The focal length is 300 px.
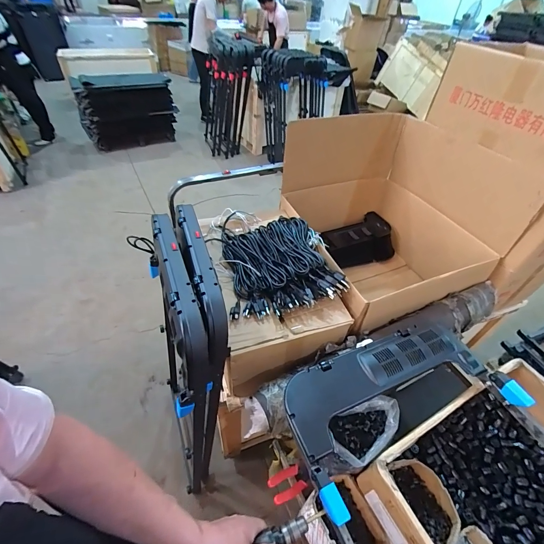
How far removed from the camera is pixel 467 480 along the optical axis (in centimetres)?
70.6

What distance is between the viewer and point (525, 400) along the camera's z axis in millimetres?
655

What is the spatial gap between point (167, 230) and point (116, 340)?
1.294 m

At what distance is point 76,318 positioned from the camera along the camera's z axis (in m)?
1.845

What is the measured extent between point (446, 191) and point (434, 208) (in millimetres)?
83

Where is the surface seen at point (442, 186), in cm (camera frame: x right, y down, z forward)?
(64.4, -32.3, 112.4)

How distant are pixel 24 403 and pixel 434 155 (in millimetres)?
1283

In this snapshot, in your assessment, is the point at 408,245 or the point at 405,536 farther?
the point at 408,245

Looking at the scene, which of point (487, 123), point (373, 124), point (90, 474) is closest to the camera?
point (90, 474)

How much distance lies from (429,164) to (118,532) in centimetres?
131.4

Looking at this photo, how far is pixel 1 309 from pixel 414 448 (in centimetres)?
228.6

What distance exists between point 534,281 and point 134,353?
1904 mm

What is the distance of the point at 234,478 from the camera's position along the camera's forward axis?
50.57 inches

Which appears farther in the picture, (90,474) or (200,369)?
(200,369)

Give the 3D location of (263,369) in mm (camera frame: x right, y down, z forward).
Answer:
(-22, 256, 781)

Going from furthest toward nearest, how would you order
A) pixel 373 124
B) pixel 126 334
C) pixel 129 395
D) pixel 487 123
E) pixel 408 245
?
pixel 126 334, pixel 129 395, pixel 408 245, pixel 373 124, pixel 487 123

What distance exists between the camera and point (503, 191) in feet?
3.023

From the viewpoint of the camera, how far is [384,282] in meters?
1.263

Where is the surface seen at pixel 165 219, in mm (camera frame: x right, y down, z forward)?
(-288, -143, 810)

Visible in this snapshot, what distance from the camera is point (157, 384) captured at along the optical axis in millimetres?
1547

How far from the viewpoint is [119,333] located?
179.6cm

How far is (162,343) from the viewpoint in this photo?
1.730 meters

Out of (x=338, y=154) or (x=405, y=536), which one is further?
(x=338, y=154)
